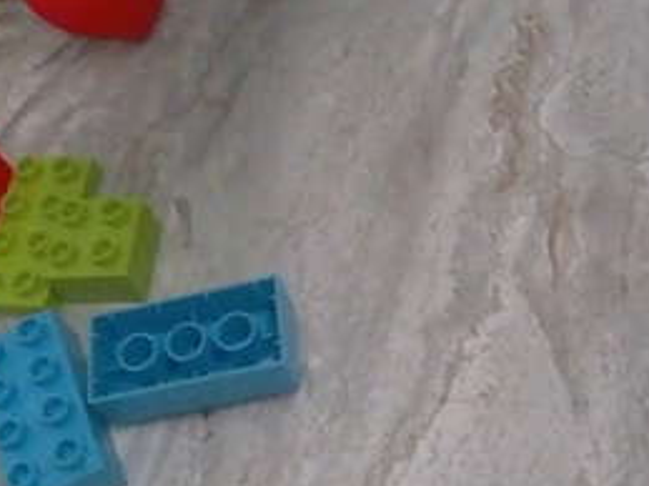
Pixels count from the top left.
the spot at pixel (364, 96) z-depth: 37 centimetres
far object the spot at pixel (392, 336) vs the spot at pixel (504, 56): the spot at pixel (504, 56)
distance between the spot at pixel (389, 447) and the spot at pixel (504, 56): 15 centimetres
